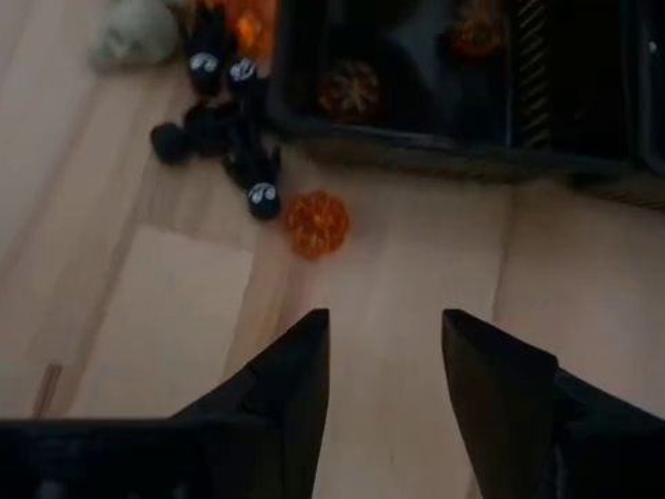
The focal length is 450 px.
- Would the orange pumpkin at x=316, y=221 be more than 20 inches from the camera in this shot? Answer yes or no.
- No
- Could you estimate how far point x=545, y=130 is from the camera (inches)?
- 6.9 inches
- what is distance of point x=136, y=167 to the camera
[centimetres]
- 16.6 centimetres
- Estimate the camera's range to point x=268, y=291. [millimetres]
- 163 millimetres
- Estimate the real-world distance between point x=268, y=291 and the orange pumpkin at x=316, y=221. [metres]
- 0.031 metres
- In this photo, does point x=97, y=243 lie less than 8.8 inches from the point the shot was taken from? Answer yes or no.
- Yes
